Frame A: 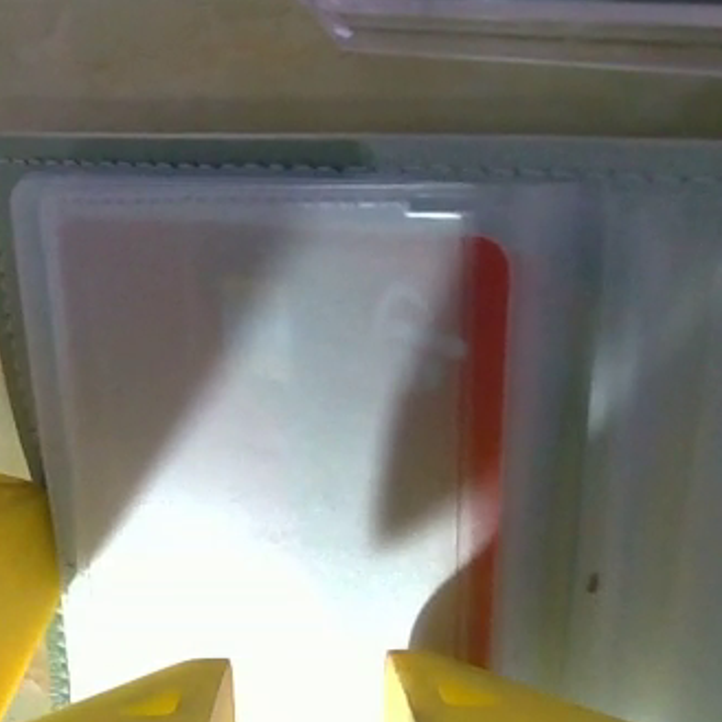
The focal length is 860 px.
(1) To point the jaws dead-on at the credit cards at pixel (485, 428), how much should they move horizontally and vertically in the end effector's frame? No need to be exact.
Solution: To line the gripper up with the credit cards at pixel (485, 428), it should move 16 mm right and 33 mm up.
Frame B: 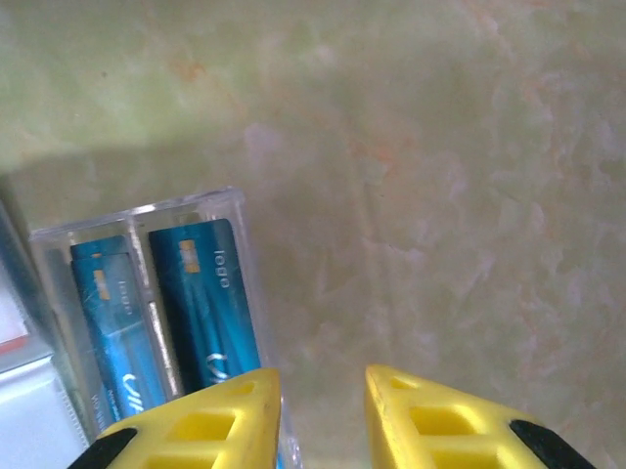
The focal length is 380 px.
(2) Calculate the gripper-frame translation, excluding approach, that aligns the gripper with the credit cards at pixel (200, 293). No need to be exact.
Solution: In the plane at right angles to the fingers, the tool must move to align with the credit cards at pixel (200, 293) by 38 mm left and 5 mm up.
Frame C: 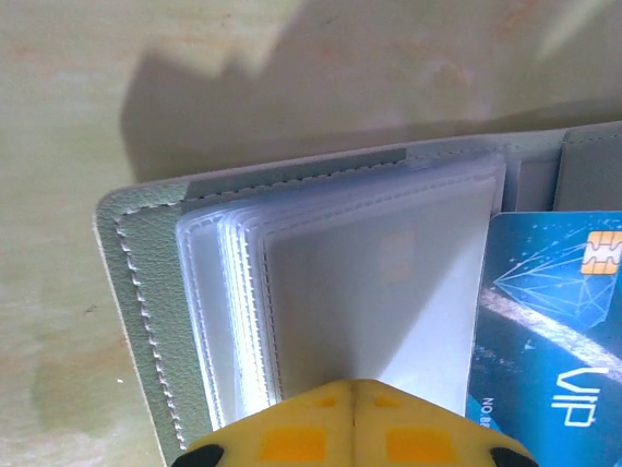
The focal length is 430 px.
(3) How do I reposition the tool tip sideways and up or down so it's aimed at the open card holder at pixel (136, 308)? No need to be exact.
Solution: Pointing the fingers straight at the open card holder at pixel (136, 308) calls for a shift of 36 mm left and 28 mm up.
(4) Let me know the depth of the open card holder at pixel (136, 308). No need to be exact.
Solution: The open card holder at pixel (136, 308) lies at roughly 71 mm from the camera.
